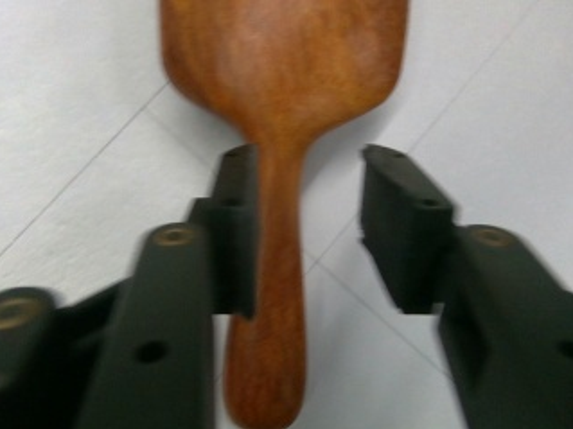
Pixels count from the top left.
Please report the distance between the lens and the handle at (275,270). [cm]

11.5 cm.

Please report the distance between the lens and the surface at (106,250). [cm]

15.1 cm.

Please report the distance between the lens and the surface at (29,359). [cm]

5.3 cm.

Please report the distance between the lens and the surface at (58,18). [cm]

15.6 cm.

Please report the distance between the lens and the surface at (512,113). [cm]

16.6 cm.

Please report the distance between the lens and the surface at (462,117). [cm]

16.4 cm.

